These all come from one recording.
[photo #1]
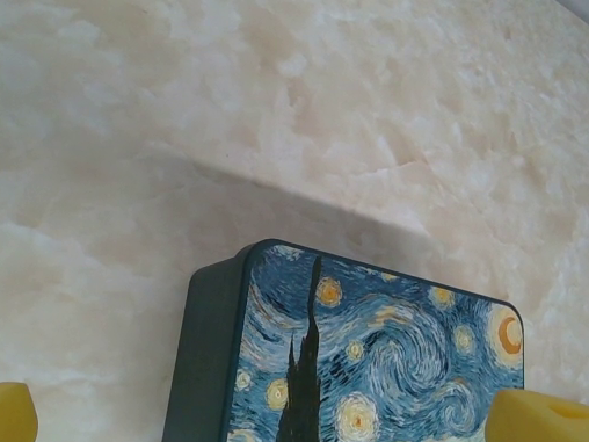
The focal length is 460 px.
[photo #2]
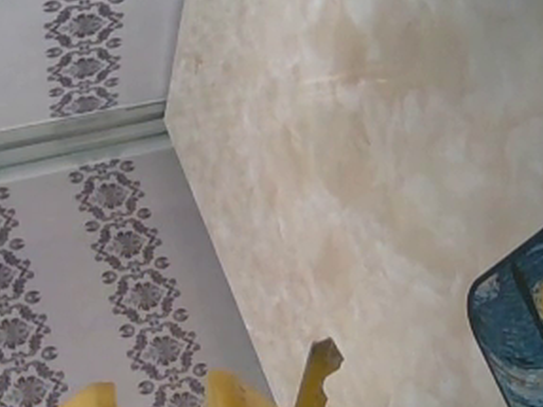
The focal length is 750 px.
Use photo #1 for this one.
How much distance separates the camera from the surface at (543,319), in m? It's 0.398 m away.
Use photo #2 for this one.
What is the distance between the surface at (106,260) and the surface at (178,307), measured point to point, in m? Around 0.088 m.
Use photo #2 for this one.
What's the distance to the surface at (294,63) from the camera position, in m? Roughly 0.467 m.
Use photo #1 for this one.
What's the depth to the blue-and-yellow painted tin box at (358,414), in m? It's roughly 0.190 m from the lens.
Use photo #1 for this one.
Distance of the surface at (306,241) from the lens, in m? It's about 0.285 m away.
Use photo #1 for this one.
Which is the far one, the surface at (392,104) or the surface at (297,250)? My answer is the surface at (392,104).
